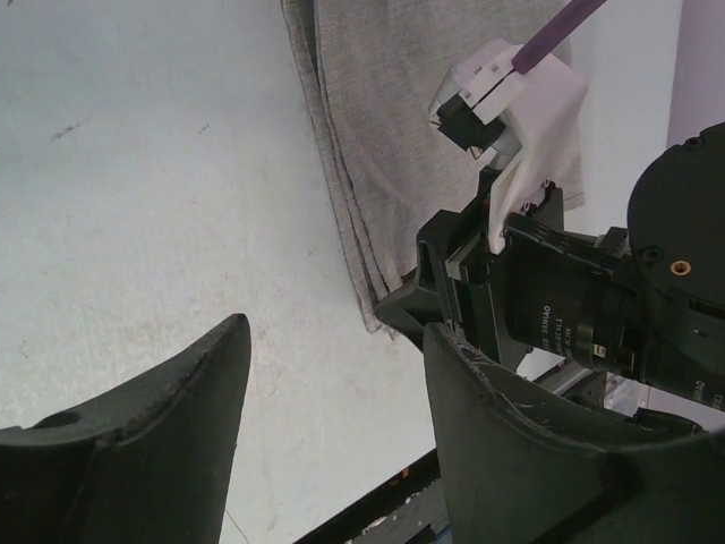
Question: How far from the camera would you say pixel column 559, row 512 is? [centimeters] Roughly is fine.
Answer: about 6 centimeters

Question: Let me check the distance from pixel column 559, row 512 to pixel column 399, row 240. [centimeters] Roughly is fine.
Answer: about 28 centimeters

Question: Need depth of pixel column 419, row 399 from the camera. [centimeters] Roughly is fine.
Answer: about 38 centimeters

